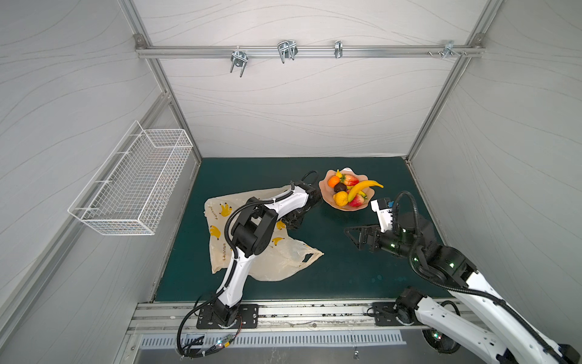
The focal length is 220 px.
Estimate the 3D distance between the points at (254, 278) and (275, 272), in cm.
8.1
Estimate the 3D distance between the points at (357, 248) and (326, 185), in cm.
50.4
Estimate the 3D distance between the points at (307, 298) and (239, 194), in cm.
49.8
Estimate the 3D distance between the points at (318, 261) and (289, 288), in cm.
14.5
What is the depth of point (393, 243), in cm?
57.5
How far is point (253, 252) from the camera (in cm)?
56.0
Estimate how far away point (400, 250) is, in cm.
56.0
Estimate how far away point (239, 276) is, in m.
0.60
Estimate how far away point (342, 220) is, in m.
1.02
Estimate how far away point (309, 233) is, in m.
0.93
